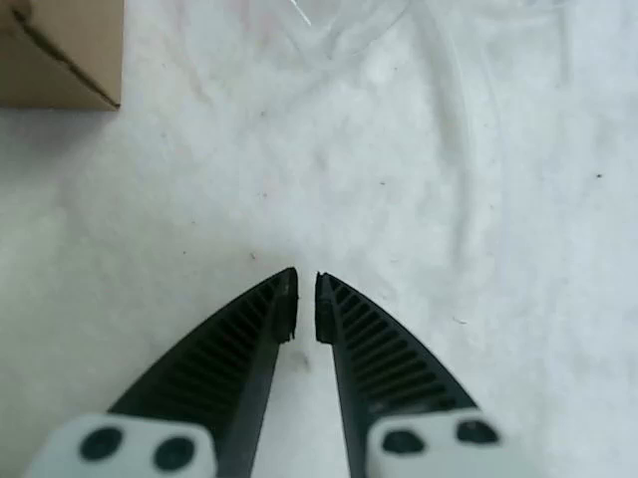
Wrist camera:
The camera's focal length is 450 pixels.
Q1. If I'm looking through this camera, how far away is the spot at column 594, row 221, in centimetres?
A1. 20 cm

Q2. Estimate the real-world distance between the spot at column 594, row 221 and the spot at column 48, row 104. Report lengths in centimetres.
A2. 23 cm

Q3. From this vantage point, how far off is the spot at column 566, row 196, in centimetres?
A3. 20 cm

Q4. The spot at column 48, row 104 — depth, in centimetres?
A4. 16 cm

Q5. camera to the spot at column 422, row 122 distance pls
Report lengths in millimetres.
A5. 195 mm

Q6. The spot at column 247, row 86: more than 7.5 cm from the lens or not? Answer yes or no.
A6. yes

